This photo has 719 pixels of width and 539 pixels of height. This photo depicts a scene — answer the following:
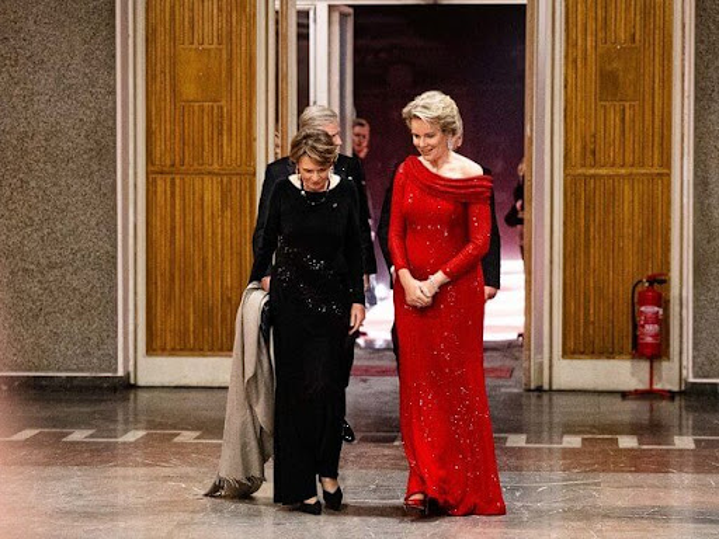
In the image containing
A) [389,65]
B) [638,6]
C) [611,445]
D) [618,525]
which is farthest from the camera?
[389,65]

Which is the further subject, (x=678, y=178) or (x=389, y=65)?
(x=389, y=65)

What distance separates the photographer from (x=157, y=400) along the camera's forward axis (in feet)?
52.3

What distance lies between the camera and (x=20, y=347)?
663 inches

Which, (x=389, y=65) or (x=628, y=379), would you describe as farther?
(x=389, y=65)

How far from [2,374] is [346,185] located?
21.5 feet

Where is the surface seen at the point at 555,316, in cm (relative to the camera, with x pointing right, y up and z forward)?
(107, -26, 1644)

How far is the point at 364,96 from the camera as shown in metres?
29.6

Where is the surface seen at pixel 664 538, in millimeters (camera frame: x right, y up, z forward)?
(979, -862, 9654)

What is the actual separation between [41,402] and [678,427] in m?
3.59

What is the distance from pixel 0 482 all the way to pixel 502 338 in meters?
10.9

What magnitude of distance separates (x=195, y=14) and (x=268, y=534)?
714 centimetres

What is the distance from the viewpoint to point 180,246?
55.0 feet

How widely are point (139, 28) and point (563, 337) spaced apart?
9.48ft

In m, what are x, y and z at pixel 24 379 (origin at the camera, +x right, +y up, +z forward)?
(-1.87, -0.62, 16.82)

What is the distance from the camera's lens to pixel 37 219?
16750mm

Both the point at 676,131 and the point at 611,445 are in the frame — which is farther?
the point at 676,131

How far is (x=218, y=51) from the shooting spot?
54.4ft

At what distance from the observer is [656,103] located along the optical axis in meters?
16.2

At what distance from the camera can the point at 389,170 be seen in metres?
29.6

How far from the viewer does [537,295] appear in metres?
16.5

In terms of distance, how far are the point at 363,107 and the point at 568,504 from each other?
19.1m

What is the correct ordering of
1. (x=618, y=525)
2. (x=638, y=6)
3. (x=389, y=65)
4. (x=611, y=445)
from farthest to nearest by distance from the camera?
(x=389, y=65)
(x=638, y=6)
(x=611, y=445)
(x=618, y=525)
